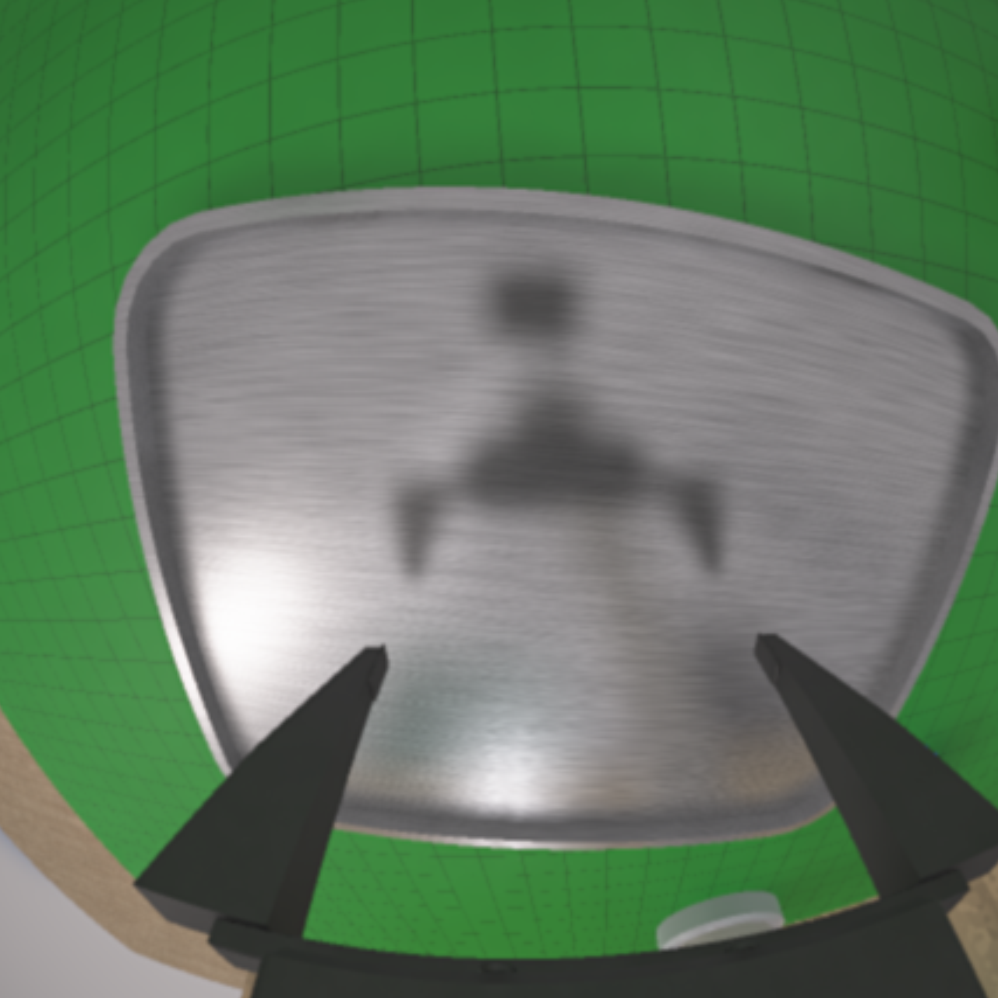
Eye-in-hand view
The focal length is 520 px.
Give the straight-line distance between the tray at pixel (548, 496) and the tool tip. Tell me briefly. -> approx 46 millimetres
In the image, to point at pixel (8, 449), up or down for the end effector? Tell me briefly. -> In the picture, up.
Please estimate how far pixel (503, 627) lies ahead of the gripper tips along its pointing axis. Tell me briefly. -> 25 millimetres along the approach axis.
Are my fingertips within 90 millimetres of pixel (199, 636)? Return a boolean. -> false
